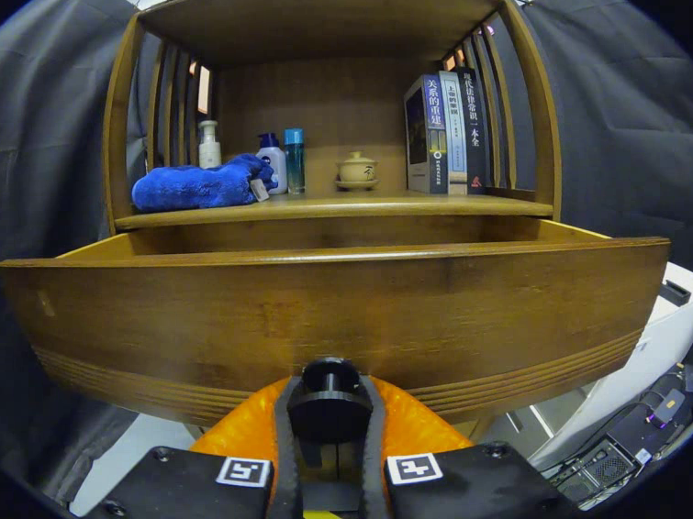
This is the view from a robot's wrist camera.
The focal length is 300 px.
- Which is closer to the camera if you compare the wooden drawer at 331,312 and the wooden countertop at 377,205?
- The wooden drawer
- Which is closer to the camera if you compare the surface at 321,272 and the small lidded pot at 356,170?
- The surface at 321,272
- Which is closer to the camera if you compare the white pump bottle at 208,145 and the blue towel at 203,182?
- The blue towel
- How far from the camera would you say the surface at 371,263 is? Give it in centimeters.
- Approximately 14.6 centimeters
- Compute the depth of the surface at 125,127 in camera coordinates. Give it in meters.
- Approximately 0.277 meters
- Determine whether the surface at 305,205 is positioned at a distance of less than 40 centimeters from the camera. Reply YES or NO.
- YES
